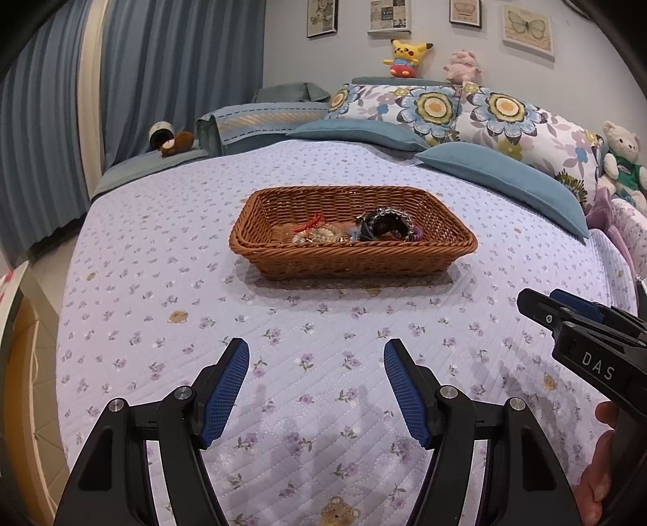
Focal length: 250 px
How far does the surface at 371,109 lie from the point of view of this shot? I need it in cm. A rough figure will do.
The surface at 371,109 sits about 96 centimetres away.
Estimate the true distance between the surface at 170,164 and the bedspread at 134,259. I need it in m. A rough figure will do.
About 0.99 metres.
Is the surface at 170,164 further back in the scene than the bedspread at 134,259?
yes
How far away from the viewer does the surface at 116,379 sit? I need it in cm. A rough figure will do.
It's 16 centimetres away.
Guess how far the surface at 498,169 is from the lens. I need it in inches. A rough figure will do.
It's 23 inches away.
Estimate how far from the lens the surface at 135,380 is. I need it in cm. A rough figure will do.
About 16 centimetres.
